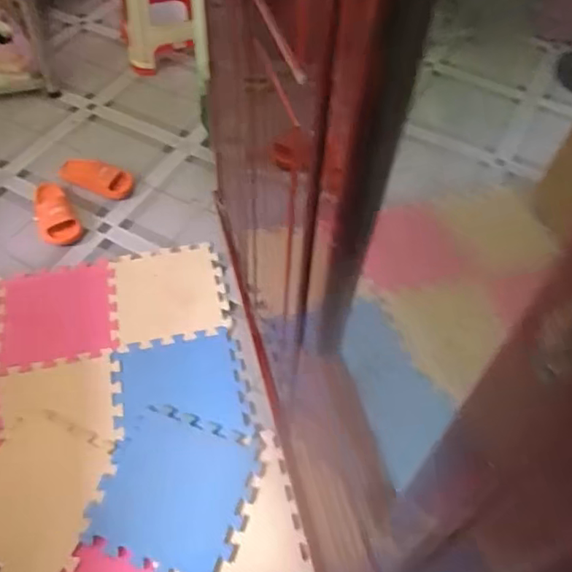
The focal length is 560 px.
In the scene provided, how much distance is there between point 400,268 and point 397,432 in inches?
17.32

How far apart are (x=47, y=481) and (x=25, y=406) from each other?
17.9cm

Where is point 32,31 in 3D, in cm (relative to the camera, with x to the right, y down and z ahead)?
(-88.6, -88.8, 185.5)

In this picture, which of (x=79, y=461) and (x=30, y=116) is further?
(x=30, y=116)

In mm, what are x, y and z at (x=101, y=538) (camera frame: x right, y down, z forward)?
(-361, 489, 1136)

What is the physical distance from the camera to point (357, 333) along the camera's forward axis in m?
1.48

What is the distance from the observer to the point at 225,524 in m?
1.17

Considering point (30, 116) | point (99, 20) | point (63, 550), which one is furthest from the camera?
point (99, 20)

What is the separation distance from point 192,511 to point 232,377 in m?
0.30

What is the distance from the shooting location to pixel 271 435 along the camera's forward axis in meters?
1.27

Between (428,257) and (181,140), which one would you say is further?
(181,140)

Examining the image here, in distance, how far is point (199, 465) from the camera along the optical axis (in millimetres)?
1218

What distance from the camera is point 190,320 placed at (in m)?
1.41

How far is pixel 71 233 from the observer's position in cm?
148.3

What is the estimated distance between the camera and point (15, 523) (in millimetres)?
1129

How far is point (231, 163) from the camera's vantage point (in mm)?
1673

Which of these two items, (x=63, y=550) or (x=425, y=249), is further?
(x=425, y=249)

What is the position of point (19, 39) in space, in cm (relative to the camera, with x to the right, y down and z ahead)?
(-76.9, -70.9, 153.0)

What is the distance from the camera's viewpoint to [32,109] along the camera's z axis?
67.40 inches

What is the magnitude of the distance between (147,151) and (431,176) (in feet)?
3.21

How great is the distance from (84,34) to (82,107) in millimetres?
382

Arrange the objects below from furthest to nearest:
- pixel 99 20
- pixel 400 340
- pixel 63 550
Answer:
pixel 99 20 → pixel 400 340 → pixel 63 550

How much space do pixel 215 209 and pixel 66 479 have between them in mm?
760
